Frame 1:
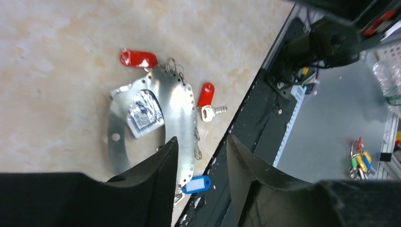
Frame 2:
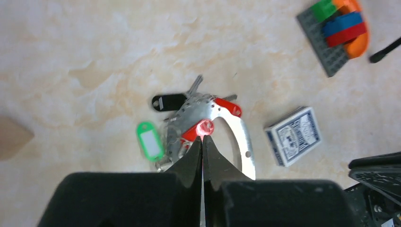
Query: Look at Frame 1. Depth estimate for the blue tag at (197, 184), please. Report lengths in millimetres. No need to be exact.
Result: 302mm
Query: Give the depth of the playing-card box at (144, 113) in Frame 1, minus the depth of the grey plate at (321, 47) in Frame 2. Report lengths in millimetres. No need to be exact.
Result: -108mm
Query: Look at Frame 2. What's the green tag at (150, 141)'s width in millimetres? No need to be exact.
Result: 23mm
